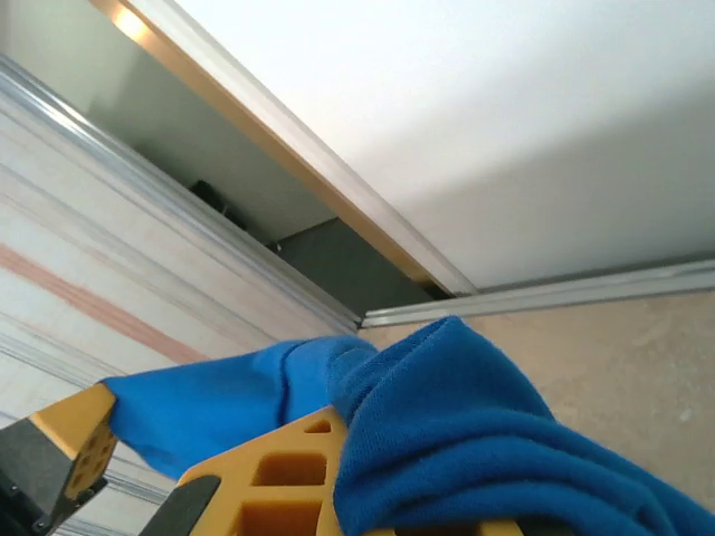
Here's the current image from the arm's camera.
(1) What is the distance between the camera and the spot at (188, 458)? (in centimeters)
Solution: Somewhere near 20.9 cm.
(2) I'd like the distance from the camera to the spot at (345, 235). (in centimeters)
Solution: 320.6 cm.
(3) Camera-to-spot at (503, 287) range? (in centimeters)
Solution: 86.8 cm or so.
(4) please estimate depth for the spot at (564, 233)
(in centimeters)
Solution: Looks like 67.9 cm.
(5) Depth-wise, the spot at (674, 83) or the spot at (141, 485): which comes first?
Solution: the spot at (674, 83)
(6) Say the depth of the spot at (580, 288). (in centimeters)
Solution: It's roughly 66.3 cm from the lens.
